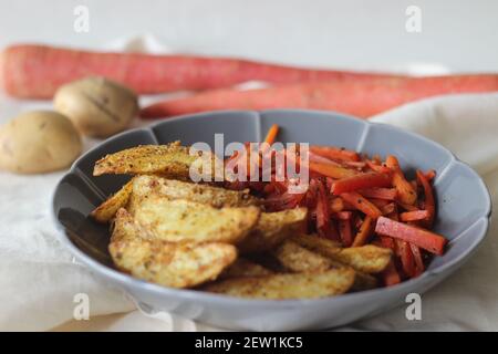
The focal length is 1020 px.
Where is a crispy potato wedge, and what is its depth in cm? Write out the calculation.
Position in the image: (288, 285)
Opposite edges: (204, 289), (353, 281)
Size in the image = √((353 − 204)² + (289 − 281)²) = 149 px
True size ≈ 6.2 cm
Distance from the camera = focal length × true size / size in the image = 1020 × 6.2 / 149 = 42.4 cm
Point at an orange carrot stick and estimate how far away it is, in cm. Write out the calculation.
Position in the image: (412, 235)
Opposite edges: (376, 224), (444, 246)
Size in the image = √((444 − 376)² + (246 − 224)²) = 71 px
True size ≈ 3.3 cm
Distance from the camera = focal length × true size / size in the image = 1020 × 3.3 / 71 = 47.4 cm
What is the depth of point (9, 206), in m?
0.578
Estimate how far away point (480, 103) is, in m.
0.616
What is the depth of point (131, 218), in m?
0.472
